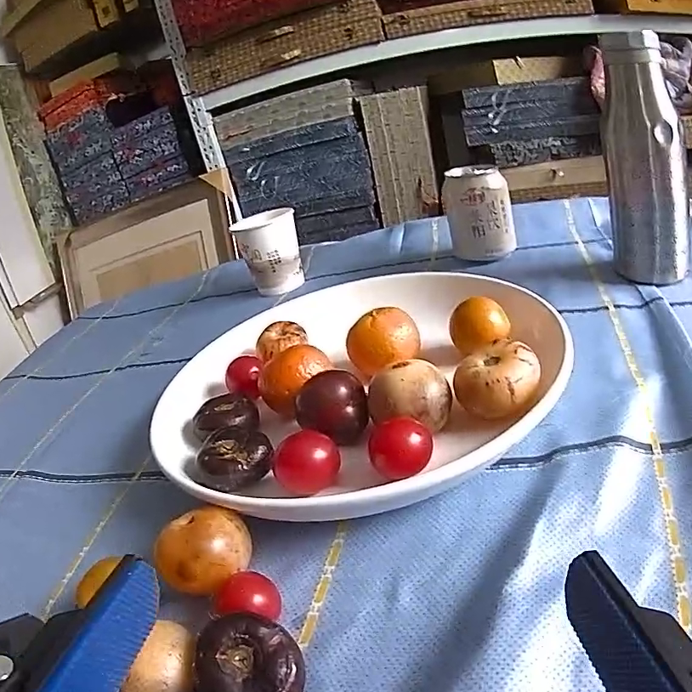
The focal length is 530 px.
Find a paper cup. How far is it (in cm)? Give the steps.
Position in the image: (268, 241)
Endpoints: (246, 262), (298, 243)
Apparent size = sqrt((298 - 246)**2 + (262 - 243)**2) = 55 px
Physical size ~ 6.0 cm
Distance from the camera = focal length * physical size / apparent size = 530 * 6.0 / 55 = 57.8 cm
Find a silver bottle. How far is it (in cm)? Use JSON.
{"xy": [641, 130], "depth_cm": 32.0}
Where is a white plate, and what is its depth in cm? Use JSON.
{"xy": [358, 499], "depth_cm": 20.8}
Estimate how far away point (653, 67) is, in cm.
28.8
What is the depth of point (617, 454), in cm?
23.6
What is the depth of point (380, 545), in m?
0.235
